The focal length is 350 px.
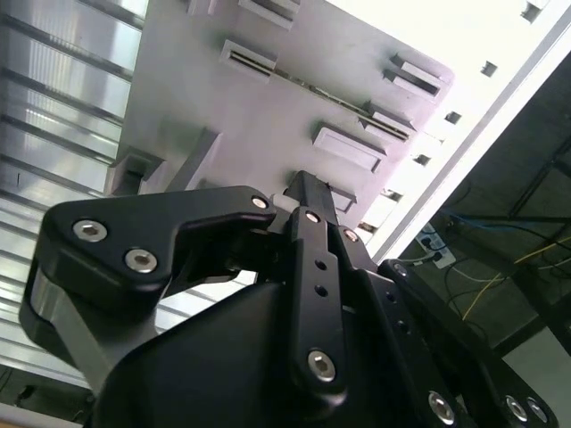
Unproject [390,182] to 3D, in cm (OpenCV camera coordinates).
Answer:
(9.2, -2.5, 30.7)

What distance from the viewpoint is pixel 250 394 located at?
6.2 centimetres

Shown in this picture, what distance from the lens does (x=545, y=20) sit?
0.778 feet

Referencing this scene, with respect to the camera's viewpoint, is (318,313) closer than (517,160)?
Yes

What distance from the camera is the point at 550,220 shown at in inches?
40.30

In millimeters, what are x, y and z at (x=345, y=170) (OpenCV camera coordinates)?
(51, -34, 293)

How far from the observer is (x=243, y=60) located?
0.232 metres

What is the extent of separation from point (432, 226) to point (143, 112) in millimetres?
1201

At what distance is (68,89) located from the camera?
0.275 m

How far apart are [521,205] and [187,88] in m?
1.270

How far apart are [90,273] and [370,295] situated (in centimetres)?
6.7

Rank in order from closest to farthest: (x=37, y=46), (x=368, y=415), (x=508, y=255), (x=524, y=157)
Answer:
(x=368, y=415) < (x=37, y=46) < (x=524, y=157) < (x=508, y=255)

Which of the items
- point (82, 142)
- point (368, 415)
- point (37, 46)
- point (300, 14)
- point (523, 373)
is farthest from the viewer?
point (523, 373)

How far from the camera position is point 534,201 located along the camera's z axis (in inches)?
46.87

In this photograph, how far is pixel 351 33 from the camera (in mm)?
240

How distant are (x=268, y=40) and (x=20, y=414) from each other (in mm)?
1102

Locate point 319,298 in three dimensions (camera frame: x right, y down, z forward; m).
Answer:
(0.008, 0.021, 0.084)

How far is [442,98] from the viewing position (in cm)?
26.0

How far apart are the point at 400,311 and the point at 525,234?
1.425 meters

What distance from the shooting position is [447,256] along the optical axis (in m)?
1.333

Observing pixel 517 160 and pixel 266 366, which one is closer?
pixel 266 366

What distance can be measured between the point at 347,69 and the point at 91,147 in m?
0.221

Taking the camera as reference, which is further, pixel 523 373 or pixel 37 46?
pixel 523 373
